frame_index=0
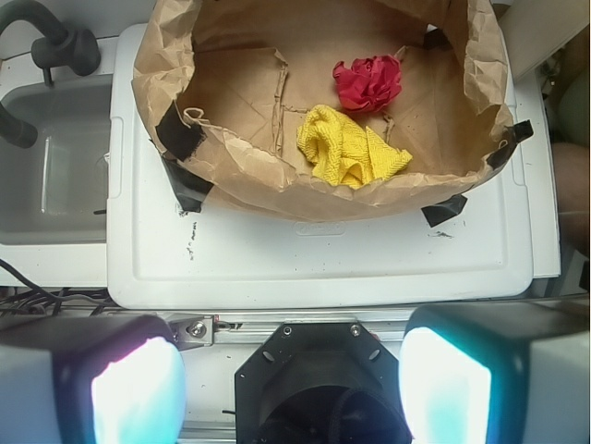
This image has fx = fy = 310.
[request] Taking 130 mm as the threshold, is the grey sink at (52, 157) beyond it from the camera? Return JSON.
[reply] {"answer": true}
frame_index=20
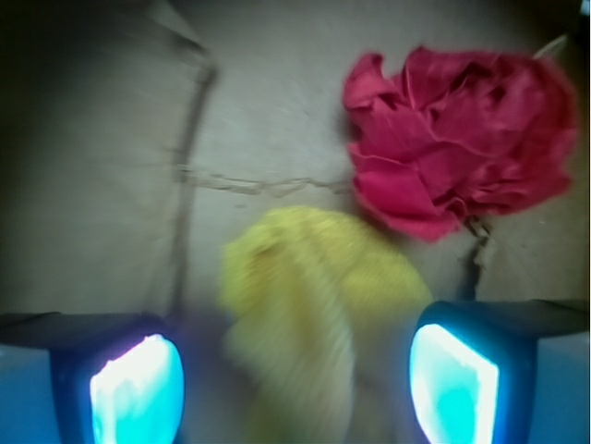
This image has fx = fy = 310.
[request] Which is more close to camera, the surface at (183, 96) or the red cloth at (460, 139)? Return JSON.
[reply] {"answer": "red cloth at (460, 139)"}
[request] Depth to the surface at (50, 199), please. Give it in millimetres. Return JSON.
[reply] {"answer_mm": 102}
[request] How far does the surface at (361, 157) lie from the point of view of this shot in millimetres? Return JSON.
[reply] {"answer_mm": 74}
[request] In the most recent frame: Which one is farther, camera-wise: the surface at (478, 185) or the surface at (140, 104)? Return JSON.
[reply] {"answer": "surface at (140, 104)"}
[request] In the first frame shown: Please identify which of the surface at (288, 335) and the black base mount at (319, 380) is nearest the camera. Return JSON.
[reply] {"answer": "black base mount at (319, 380)"}
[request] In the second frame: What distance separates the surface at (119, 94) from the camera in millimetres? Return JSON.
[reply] {"answer_mm": 101}
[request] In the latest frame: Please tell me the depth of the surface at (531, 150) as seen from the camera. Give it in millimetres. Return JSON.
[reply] {"answer_mm": 71}
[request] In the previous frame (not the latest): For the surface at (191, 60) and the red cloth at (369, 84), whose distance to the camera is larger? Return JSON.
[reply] {"answer": "red cloth at (369, 84)"}
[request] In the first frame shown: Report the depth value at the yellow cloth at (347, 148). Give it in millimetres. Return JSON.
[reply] {"answer_mm": 273}
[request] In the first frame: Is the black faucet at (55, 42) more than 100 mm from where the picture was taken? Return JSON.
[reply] {"answer": true}
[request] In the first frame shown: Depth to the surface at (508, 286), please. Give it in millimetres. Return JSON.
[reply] {"answer_mm": 285}
